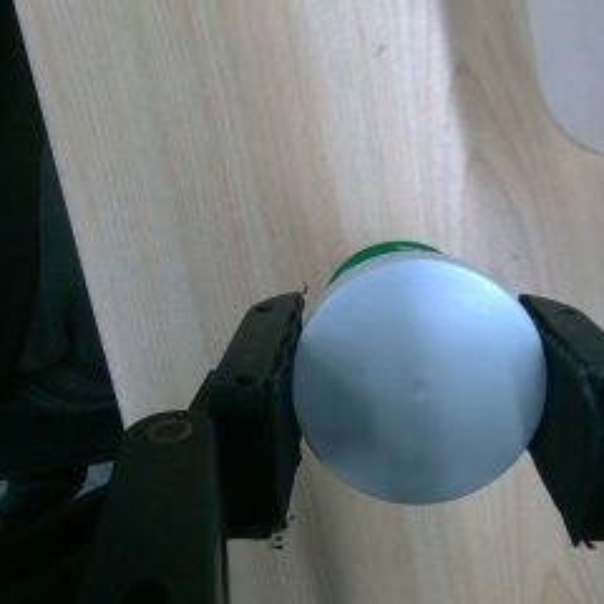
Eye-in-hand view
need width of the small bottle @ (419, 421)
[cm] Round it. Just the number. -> 4
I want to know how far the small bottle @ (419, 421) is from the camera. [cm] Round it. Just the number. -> 8
